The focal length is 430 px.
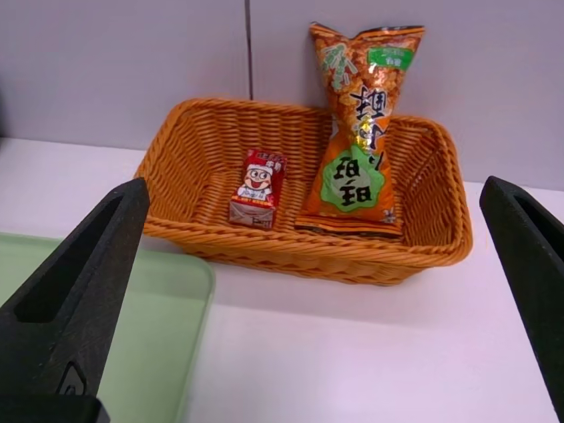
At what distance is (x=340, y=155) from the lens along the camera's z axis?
1.381ft

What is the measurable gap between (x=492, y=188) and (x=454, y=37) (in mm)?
354

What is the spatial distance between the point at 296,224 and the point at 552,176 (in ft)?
1.031

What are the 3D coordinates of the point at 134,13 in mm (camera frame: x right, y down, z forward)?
(-148, -200, 430)

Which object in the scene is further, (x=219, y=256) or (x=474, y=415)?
(x=219, y=256)

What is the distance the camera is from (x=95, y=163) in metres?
0.539

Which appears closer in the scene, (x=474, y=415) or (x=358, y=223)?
(x=474, y=415)

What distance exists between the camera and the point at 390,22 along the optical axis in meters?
0.410

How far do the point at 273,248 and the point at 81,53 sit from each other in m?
0.320

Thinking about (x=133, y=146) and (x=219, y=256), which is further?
(x=133, y=146)

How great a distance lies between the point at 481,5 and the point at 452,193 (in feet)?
0.564

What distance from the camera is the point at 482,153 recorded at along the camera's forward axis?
0.500 meters

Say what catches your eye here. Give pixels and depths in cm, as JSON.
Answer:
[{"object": "orange basket", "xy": [306, 249], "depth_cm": 34.1}]

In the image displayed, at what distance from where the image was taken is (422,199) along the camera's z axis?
439 mm

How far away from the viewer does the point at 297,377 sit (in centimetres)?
35.8

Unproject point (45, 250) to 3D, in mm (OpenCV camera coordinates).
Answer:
(-243, 40, 439)

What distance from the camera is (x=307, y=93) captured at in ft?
1.545

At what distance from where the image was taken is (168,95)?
0.494m
